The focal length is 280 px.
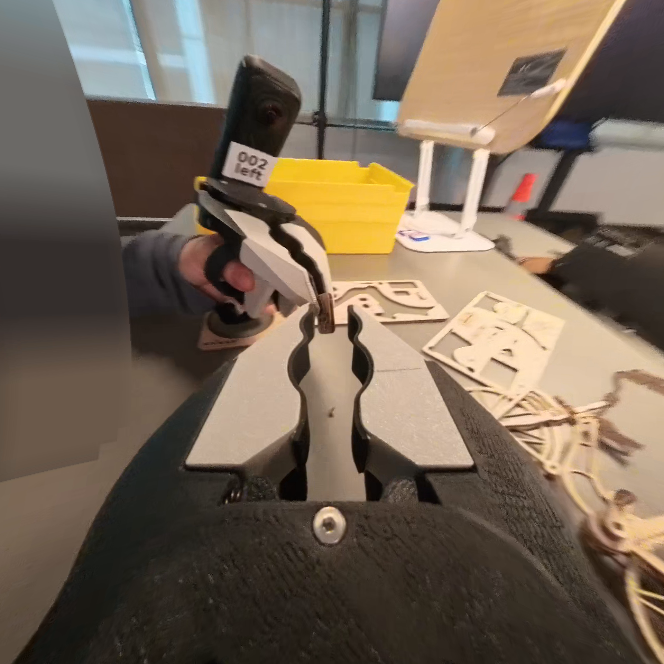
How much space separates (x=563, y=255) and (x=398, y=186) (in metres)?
0.328

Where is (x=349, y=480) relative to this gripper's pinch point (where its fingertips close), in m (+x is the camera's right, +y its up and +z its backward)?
(0.011, -0.103, -0.015)

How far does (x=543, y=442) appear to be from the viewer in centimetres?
17.3

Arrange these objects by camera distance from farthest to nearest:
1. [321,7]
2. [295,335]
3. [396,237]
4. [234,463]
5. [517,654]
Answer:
[321,7] > [396,237] > [295,335] > [234,463] > [517,654]

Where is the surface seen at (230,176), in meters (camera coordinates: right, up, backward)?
(-0.084, 0.128, -0.231)

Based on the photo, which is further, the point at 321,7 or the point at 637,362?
the point at 321,7

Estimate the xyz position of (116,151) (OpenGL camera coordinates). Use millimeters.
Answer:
(-1692, 1415, -2182)

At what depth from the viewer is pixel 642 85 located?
1164 mm

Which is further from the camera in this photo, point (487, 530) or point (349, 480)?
point (349, 480)

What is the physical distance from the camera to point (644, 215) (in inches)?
120.59

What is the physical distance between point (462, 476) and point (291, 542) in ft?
0.127

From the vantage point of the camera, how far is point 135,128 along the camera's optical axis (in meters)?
2.136

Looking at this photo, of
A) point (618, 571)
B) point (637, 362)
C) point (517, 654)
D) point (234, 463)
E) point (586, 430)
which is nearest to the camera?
point (517, 654)

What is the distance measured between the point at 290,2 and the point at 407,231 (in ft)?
8.515

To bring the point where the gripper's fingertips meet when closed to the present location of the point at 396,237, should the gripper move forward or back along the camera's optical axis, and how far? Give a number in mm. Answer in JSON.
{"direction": "forward", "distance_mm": 348}

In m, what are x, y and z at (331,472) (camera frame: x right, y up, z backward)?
(0.000, -0.087, -0.171)

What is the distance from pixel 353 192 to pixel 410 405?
35.6cm

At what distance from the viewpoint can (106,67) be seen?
209.5 cm

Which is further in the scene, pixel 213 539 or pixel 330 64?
pixel 330 64

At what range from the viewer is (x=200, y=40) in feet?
6.694

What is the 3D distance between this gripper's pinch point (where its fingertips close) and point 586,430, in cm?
18.1

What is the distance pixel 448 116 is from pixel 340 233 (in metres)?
0.270

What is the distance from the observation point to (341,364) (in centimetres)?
24.6

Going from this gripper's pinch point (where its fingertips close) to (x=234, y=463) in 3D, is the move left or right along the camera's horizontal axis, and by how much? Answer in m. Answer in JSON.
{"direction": "left", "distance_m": 0.022}

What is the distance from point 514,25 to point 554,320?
388 millimetres

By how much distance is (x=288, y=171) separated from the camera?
518 mm

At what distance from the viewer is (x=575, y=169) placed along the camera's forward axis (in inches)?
105.76
